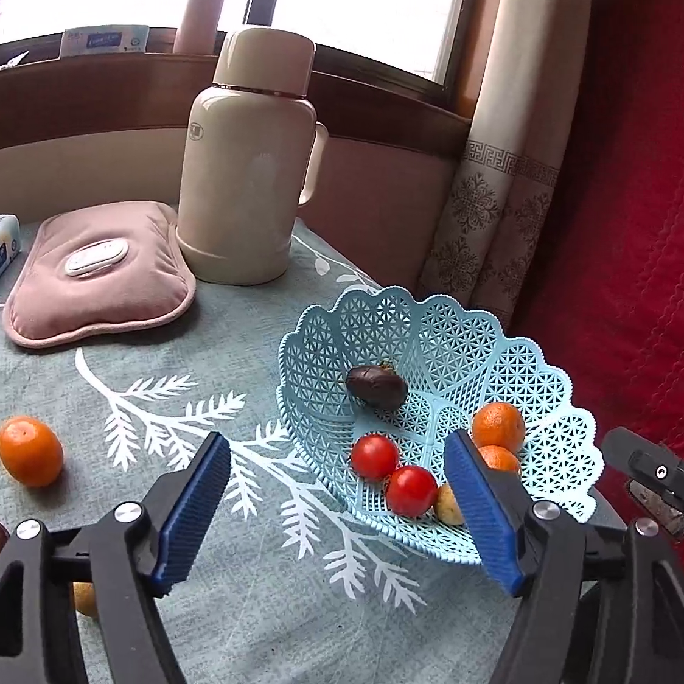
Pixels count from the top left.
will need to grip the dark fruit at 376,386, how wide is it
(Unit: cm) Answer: 4.1 centimetres
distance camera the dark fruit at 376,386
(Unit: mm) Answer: 233 millimetres
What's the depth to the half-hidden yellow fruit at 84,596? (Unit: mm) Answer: 102 millimetres
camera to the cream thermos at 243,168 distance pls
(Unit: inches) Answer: 11.6 inches
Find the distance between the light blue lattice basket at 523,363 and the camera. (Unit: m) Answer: 0.275 metres
